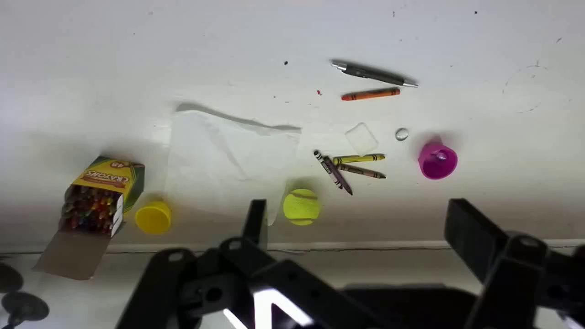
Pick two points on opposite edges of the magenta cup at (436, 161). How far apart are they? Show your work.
Actual span ≈ 5.9 cm
Opposite edges: (420, 153), (453, 170)
Apparent span = √((453 − 420)² + (170 − 153)²) = 37 px
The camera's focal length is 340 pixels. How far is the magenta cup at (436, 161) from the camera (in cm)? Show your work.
Depth = focal length × actual span ÷ apparent span = 340 × 5.9 ÷ 37 = 54.2 cm
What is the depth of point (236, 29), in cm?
45.8
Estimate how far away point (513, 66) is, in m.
0.492
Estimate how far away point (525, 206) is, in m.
0.626
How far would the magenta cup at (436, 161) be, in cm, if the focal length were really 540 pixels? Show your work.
Depth = focal length × actual span ÷ apparent span = 540 × 5.9 ÷ 37 = 86.1 cm
